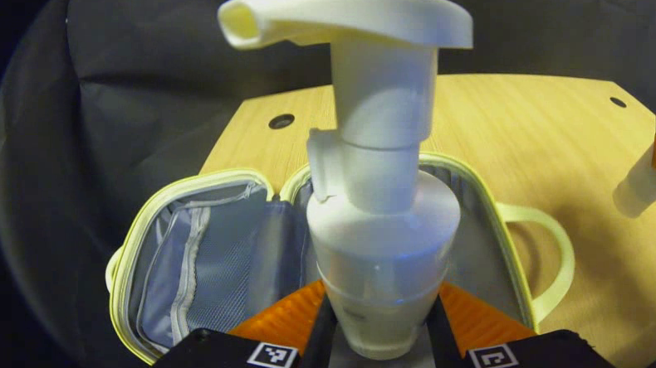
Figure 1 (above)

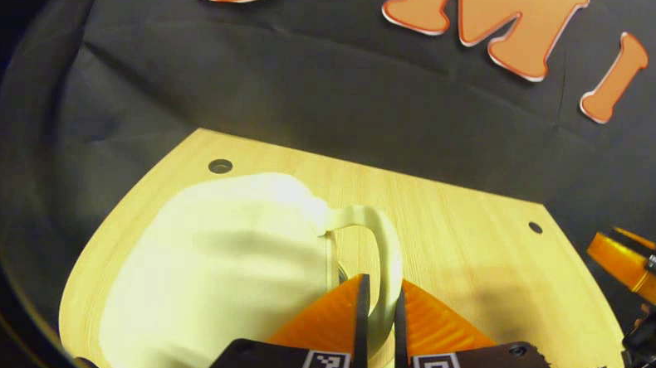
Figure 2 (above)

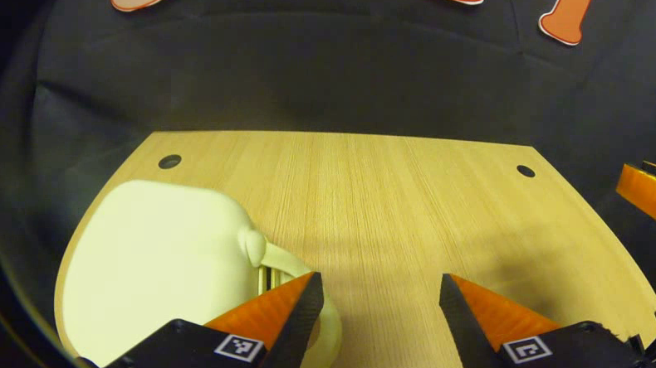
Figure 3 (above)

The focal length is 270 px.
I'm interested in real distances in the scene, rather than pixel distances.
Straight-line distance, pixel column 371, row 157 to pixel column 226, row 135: thirty-five centimetres.
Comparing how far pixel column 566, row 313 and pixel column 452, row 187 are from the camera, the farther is pixel column 452, row 187.
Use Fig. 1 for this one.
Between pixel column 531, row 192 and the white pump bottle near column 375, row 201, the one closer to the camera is the white pump bottle near column 375, row 201.
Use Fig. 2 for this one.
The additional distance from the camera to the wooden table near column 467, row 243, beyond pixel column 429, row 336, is forty-seven centimetres.
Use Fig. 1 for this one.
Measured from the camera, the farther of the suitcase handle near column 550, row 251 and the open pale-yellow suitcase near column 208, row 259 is the open pale-yellow suitcase.
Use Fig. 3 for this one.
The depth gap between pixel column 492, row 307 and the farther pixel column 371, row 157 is forty-seven centimetres.
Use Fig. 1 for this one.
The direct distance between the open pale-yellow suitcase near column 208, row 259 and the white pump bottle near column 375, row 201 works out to thirty-one centimetres.
